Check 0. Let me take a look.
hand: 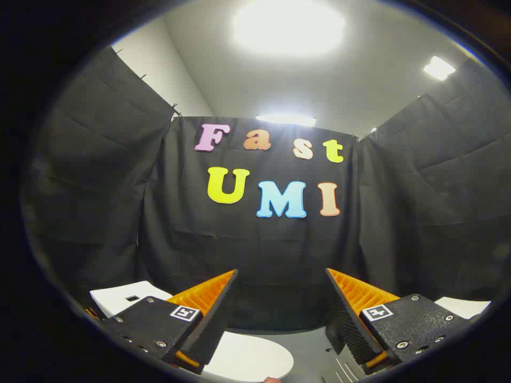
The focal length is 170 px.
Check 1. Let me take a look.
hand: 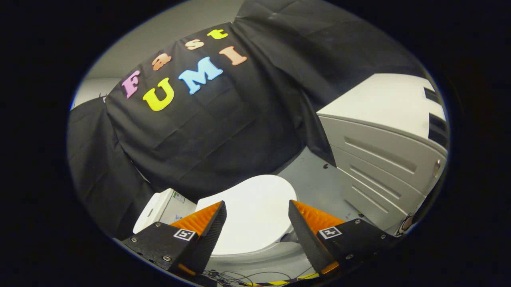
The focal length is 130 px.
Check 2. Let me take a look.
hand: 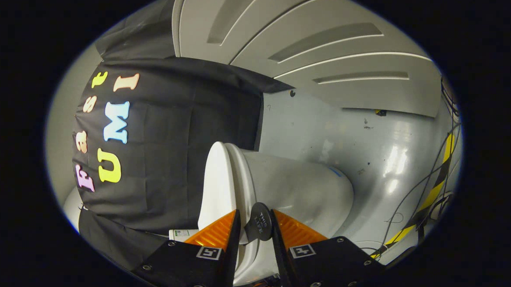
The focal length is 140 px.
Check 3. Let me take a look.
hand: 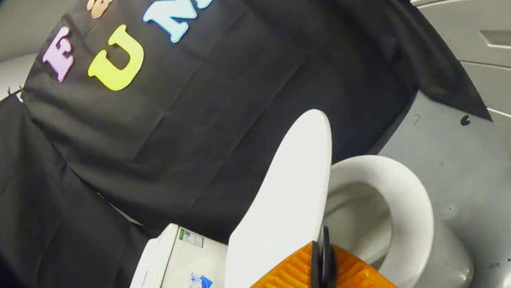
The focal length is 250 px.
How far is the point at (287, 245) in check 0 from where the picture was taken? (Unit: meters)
1.13m.
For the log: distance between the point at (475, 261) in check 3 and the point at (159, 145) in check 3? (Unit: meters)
1.27m.
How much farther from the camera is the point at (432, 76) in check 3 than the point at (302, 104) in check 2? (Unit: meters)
0.14m.
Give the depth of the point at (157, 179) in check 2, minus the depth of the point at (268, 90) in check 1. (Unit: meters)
-0.17m.
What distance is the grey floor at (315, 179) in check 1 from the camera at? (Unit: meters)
0.83m.
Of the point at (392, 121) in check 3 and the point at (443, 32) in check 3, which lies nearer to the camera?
The point at (443, 32) in check 3.
